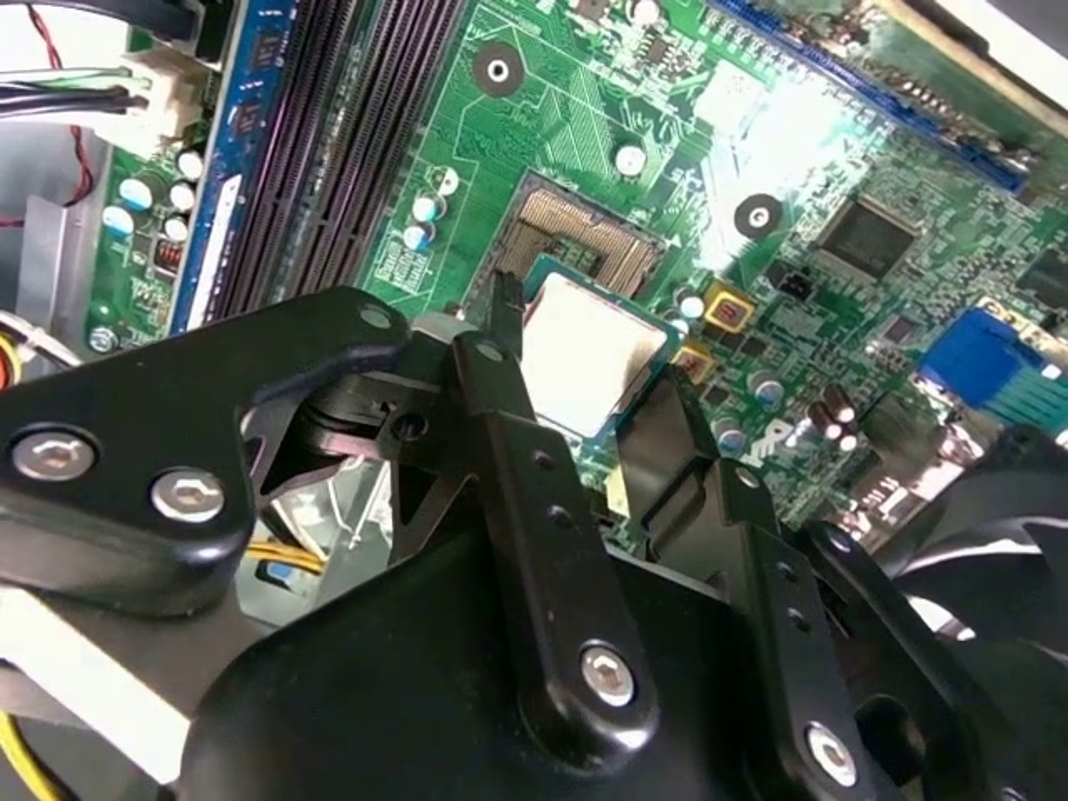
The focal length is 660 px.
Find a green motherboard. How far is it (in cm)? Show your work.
Location: (755, 184)
Edge pixels: (447, 62), (941, 330)
Apparent size = sqrt((941 - 447)^2 + (330 - 62)^2) = 562 px
Real size: about 15.2 cm
Depth = focal length * real size / apparent size = 660 * 15.2 / 562 = 17.9 cm
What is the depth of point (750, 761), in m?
0.070
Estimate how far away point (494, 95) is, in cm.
15.9
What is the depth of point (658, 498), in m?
0.133
